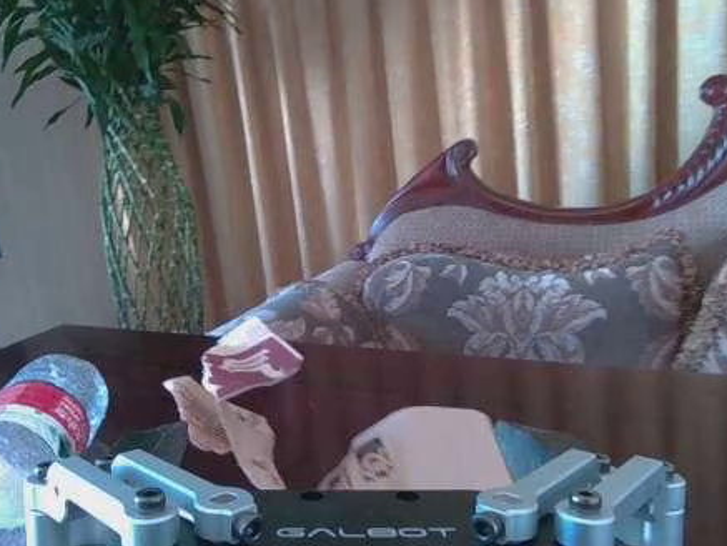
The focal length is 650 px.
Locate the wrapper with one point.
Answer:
[238, 377]

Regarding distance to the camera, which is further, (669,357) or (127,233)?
(127,233)

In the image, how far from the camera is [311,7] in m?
2.339

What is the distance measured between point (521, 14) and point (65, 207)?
1939mm

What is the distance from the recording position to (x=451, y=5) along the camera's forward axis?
2133 millimetres

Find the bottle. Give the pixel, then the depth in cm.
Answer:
(5,460), 30.0 cm

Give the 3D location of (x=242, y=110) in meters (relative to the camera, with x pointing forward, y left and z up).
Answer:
(2.568, 0.483, 0.644)

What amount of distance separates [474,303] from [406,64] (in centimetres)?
113.1

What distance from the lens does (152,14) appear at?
1.816 meters

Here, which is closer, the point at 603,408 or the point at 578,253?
the point at 603,408

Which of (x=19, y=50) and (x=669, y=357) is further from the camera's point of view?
(x=19, y=50)

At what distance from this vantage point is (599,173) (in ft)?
6.733

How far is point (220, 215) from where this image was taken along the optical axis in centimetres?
275.4

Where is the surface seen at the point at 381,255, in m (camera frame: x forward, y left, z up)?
(1.614, -0.043, 0.043)

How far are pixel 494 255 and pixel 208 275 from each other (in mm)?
1688

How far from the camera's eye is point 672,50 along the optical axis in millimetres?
1905

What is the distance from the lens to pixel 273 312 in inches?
56.91

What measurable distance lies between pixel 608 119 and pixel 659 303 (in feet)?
2.890

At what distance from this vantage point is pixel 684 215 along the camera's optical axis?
1462mm
